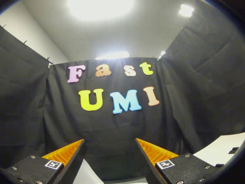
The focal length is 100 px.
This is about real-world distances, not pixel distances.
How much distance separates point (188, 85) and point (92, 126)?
47.20 inches

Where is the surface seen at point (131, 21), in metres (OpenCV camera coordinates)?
(0.312, -2.164, 2.110)

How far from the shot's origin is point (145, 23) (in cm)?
216.5

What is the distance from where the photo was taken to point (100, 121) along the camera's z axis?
3.488 ft

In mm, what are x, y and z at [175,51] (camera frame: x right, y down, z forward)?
(745, -653, 1193)

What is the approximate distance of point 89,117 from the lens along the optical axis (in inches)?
42.42

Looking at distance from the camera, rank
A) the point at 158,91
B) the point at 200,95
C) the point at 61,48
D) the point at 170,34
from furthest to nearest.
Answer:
the point at 61,48 → the point at 170,34 → the point at 158,91 → the point at 200,95

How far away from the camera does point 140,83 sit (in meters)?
1.409

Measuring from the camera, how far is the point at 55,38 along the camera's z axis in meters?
2.252

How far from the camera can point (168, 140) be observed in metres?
1.004

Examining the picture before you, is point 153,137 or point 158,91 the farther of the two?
point 158,91

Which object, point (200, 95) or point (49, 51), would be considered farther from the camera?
point (49, 51)

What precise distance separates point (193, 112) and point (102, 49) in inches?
126.17

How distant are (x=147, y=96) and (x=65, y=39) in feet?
10.055

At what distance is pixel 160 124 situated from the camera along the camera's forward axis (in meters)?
1.096

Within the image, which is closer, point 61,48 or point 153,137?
point 153,137

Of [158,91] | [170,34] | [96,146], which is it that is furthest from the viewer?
[170,34]

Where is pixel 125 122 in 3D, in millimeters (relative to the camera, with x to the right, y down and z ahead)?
(39, 384, 1078)

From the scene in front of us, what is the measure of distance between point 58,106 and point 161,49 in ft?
11.455

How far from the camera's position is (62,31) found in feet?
6.963

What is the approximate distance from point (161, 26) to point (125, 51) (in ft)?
5.139

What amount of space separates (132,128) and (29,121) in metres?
1.179

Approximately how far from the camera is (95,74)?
4.788 feet
